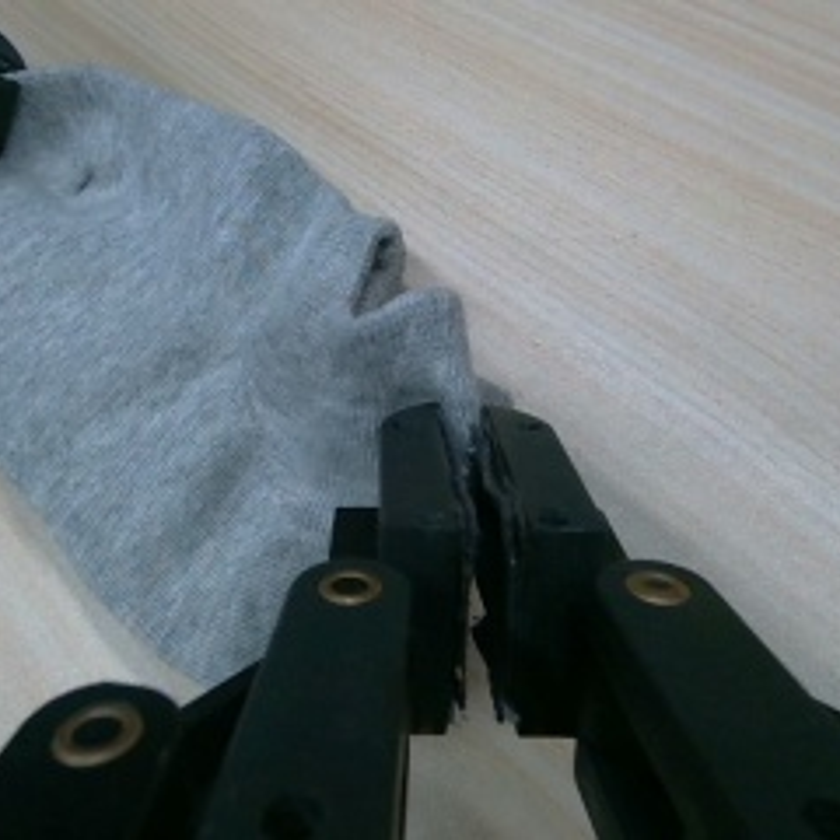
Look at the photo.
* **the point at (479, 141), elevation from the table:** 0.000 metres.
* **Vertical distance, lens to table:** 0.127 metres.
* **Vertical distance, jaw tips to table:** 0.022 metres.
